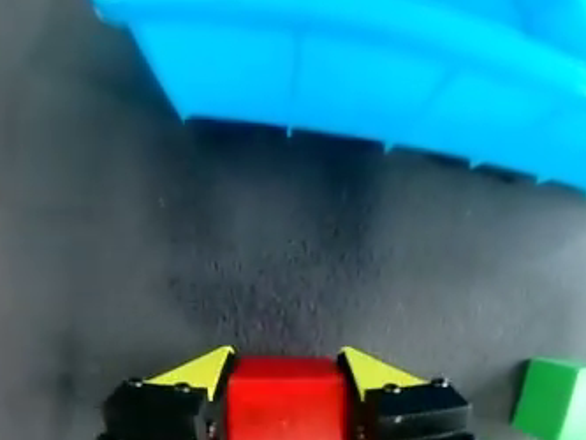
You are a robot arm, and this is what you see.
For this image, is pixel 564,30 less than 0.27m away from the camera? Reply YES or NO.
YES.
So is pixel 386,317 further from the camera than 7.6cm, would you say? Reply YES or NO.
YES.
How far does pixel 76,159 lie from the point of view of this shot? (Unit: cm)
Depth: 12.0cm.
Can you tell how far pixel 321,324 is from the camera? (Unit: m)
0.116m.
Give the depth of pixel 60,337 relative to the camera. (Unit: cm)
11.1cm from the camera.
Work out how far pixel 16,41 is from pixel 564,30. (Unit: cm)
roughly 28.7cm
